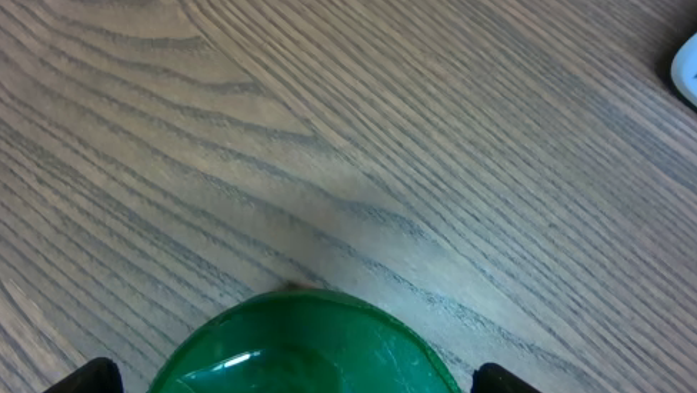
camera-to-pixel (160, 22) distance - 18.9 cm
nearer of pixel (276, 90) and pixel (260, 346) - pixel (260, 346)
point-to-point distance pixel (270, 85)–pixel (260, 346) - 12.7 cm
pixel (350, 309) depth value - 8.7 cm
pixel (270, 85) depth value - 18.7 cm
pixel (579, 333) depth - 17.5 cm
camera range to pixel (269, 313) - 8.5 cm
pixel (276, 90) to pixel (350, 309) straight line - 12.2 cm
